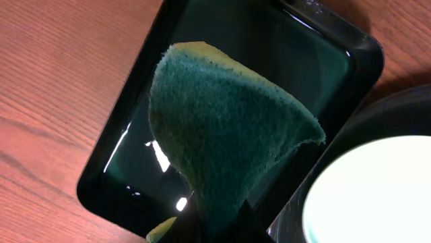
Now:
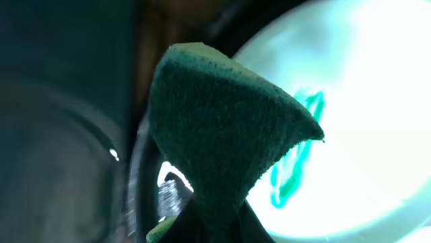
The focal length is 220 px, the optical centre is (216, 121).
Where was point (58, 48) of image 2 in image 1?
[285, 86]
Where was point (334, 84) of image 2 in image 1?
[417, 152]
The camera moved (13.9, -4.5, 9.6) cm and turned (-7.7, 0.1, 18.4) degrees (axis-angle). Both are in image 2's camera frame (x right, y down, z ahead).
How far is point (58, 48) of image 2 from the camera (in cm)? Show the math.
Match in image 1: (285, 86)
Lens distortion: small
Without the rotation = (285, 86) rotated by (7.7, -0.1, -18.4) degrees = (267, 34)
Shift in x = 267 - 58 = 209 px
Pixels from centre = 267 - 216 = 51 px
Depth = (focal length * move right - pixels from centre * move ahead) / shift = (220 * 13.9 - 51 * 9.6) / 209 = (3058 - 489.6) / 209 = 2568.4 / 209 = 12.3 cm
